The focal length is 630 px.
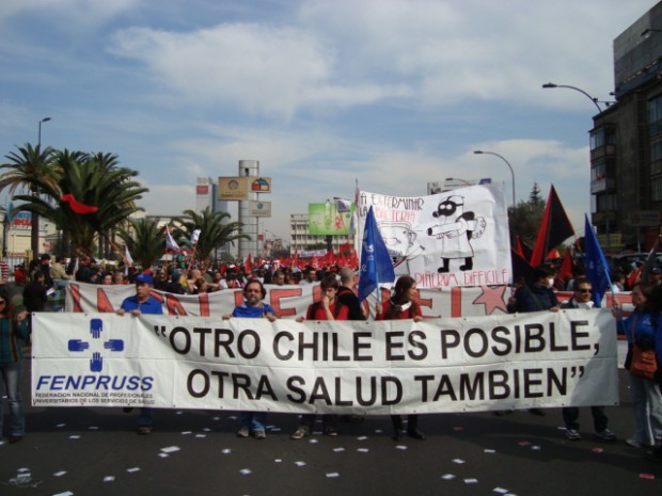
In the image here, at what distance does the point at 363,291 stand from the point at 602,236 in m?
50.7

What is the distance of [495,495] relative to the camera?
4680 mm

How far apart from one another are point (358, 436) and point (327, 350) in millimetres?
924

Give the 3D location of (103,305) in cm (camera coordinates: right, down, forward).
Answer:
(-406, 103, 1125)

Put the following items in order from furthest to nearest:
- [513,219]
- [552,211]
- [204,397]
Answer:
[513,219] > [552,211] > [204,397]

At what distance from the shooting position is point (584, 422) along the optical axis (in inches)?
264

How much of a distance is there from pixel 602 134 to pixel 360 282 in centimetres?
5374

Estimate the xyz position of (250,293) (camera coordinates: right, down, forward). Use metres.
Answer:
(-0.82, 0.47, 6.44)

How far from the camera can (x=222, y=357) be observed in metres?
6.31

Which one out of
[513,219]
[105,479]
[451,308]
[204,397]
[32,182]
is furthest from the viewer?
[513,219]

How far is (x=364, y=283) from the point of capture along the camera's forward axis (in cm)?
732

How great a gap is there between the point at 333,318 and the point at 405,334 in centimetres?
83

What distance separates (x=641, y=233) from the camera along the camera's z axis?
48.8 metres

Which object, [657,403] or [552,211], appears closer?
[657,403]

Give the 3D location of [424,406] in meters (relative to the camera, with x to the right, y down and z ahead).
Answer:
(0.90, 1.54, 6.10)

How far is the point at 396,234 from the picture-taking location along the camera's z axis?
1048 centimetres

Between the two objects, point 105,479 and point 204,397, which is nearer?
point 105,479

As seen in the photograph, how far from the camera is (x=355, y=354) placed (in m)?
6.21

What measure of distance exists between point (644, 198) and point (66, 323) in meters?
51.3

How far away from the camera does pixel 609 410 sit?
7281mm

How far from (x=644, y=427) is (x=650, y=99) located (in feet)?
160

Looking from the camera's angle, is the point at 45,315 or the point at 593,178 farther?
the point at 593,178

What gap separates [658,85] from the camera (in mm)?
46031
